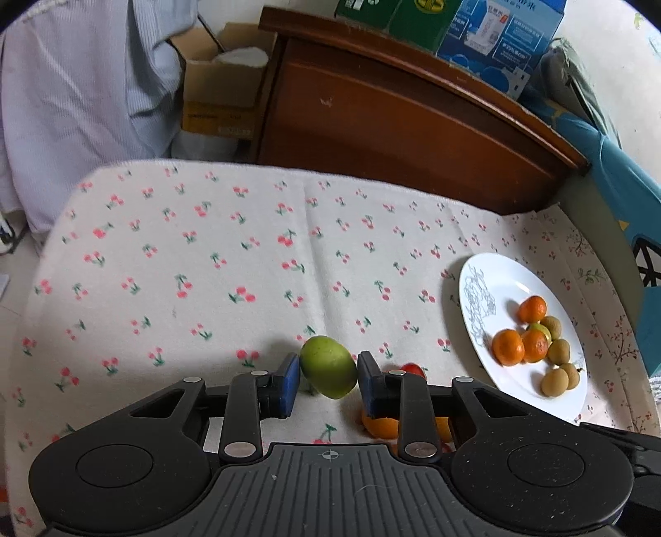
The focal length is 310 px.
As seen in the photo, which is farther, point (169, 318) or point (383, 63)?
point (383, 63)

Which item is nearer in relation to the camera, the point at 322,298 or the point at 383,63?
the point at 322,298

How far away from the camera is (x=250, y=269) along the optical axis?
219mm

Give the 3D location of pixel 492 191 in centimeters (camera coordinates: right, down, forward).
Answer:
(23.8, -13.9, 39.9)

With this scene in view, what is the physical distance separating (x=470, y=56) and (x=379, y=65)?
317mm

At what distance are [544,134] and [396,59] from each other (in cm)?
22.3

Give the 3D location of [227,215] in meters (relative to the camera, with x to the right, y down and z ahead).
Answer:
(-0.086, -0.058, 0.242)

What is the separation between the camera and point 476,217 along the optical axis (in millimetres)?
380

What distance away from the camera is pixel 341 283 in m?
0.24

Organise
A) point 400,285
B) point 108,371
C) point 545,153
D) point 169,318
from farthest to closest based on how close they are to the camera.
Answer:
point 545,153, point 400,285, point 169,318, point 108,371

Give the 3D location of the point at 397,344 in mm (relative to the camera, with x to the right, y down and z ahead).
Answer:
(48, 43, 220)

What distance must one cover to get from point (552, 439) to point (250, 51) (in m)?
0.68

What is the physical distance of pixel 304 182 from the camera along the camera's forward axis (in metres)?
0.30

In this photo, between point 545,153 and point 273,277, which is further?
point 545,153

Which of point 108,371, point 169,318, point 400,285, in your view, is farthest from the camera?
point 400,285

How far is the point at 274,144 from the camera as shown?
347 mm

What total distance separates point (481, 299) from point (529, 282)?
11.2 cm

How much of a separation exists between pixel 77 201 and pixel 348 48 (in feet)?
0.97

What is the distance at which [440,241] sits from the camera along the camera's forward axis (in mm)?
319

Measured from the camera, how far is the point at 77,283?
0.524 ft

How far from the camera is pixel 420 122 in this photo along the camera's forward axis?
32.3 cm

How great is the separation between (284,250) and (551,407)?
279 millimetres

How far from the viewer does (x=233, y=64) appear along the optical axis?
0.35 m
